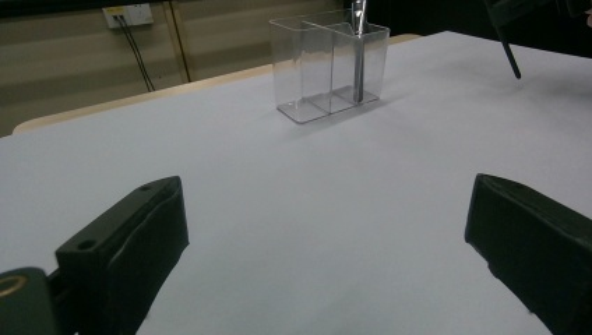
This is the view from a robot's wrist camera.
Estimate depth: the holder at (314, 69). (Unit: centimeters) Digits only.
31.2
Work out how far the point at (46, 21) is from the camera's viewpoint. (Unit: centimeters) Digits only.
108.4
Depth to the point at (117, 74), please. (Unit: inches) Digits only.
50.6
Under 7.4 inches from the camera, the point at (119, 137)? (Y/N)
N.
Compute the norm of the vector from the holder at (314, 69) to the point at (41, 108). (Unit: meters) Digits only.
1.351
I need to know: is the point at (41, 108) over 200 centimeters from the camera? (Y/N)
N.
